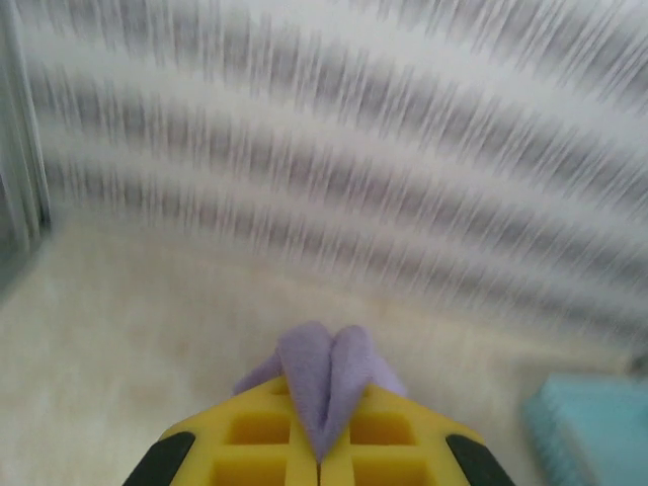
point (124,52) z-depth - 48.6 centimeters
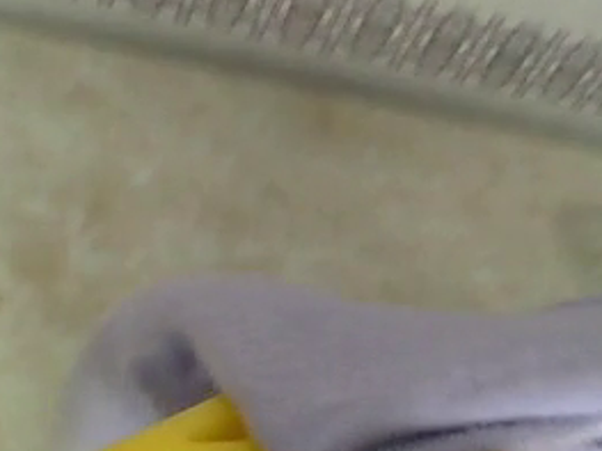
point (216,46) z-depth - 71.0 centimeters
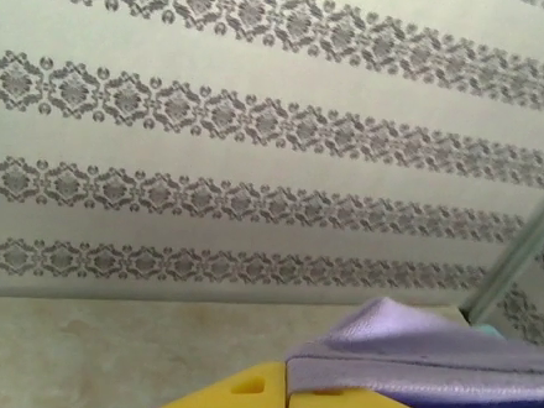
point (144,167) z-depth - 64.7 centimeters
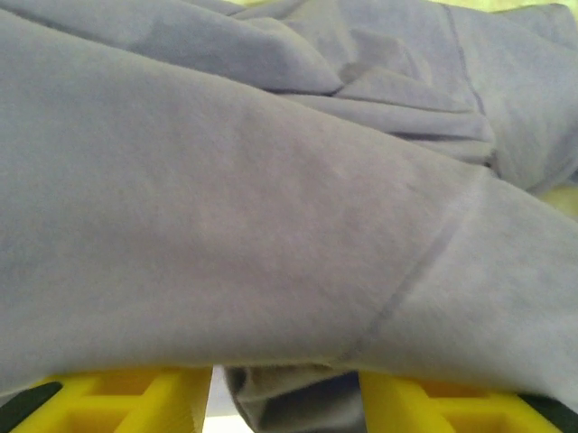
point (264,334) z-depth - 6.6 centimeters
